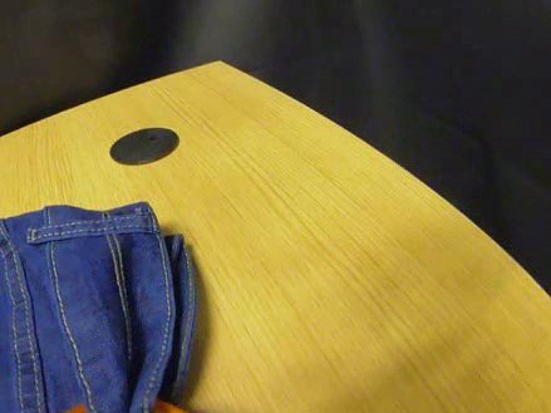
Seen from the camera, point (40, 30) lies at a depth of 359 mm.
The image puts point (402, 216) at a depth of 253 mm.
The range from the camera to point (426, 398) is 155 mm.
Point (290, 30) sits 547 mm from the camera.
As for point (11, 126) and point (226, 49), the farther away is point (226, 49).
